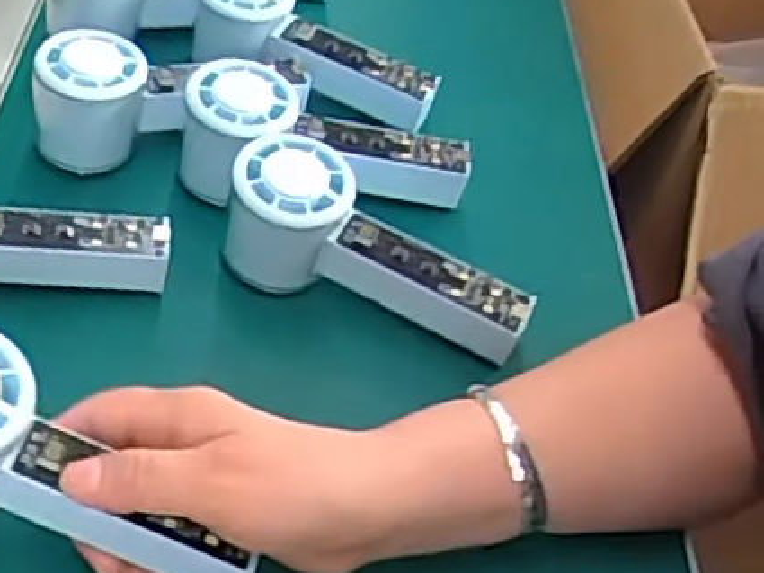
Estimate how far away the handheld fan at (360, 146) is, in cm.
56.1
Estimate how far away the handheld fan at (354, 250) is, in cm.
51.2
